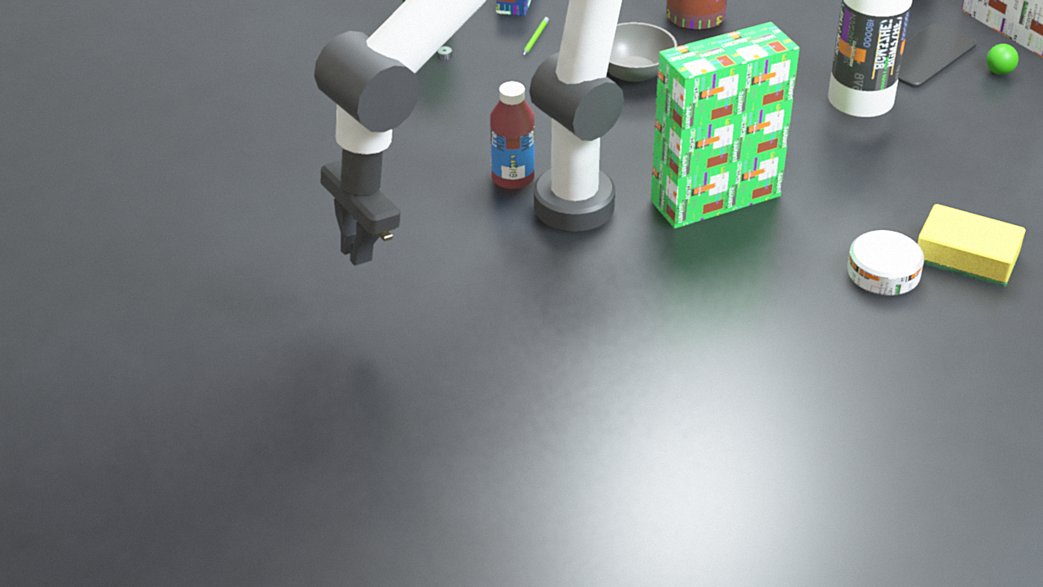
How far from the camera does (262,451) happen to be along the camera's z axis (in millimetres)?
1701

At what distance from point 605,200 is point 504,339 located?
24.6 centimetres

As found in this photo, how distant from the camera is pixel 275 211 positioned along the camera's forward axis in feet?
6.592

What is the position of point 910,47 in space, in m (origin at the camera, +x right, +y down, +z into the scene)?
(0.547, -0.346, 2.270)

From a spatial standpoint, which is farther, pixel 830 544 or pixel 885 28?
pixel 885 28

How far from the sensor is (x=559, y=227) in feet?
6.465

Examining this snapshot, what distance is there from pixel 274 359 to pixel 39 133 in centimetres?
56.8

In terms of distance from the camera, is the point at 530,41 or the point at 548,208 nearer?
the point at 548,208

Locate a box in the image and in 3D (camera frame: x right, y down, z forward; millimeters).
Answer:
(722, 123), at (237, -201, 1905)

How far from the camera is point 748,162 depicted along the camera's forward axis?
196.5 cm

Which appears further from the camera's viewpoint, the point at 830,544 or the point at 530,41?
the point at 530,41

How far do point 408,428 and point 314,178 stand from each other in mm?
465

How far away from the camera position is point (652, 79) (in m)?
2.227

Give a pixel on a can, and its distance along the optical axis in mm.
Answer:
(885,262), 1874 mm

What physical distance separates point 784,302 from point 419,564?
1.842 ft

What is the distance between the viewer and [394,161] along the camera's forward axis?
6.845 feet

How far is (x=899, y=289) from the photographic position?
187.4 cm

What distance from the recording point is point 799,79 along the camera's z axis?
2.226 metres

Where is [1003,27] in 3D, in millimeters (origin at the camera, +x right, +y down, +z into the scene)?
(688, -380, 2303)
